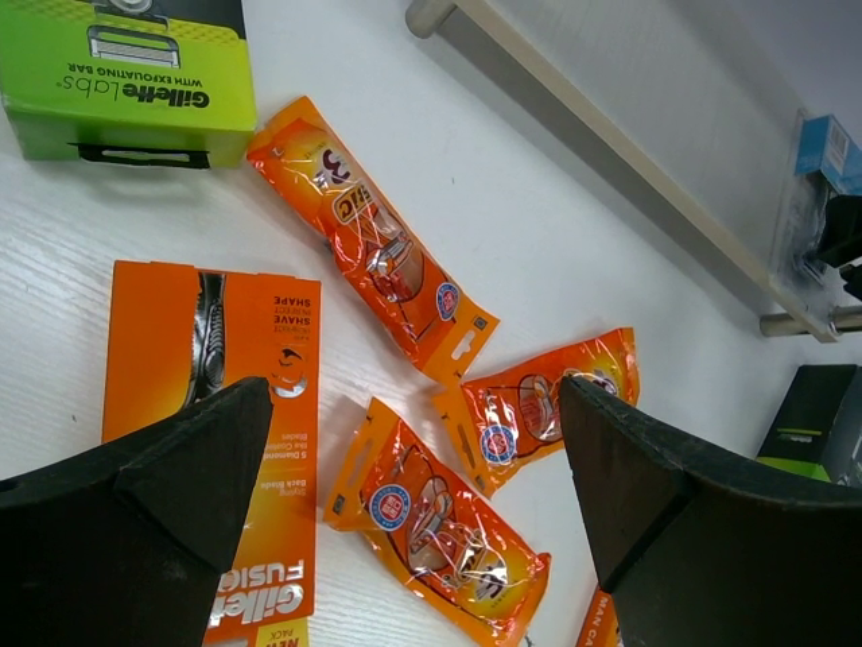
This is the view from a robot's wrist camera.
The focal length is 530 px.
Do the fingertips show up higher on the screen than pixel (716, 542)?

yes

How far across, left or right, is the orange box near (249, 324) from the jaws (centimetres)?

8.7 centimetres to the left

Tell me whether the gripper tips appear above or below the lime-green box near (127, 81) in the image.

below

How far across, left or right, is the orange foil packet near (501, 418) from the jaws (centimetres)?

5.0 centimetres to the right

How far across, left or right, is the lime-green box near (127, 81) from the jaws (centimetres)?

12.5 centimetres to the left

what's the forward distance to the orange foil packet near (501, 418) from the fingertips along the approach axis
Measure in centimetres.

9.2 centimetres

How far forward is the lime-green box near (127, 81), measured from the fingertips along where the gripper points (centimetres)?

14.2 centimetres

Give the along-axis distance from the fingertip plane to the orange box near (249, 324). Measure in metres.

0.089 metres

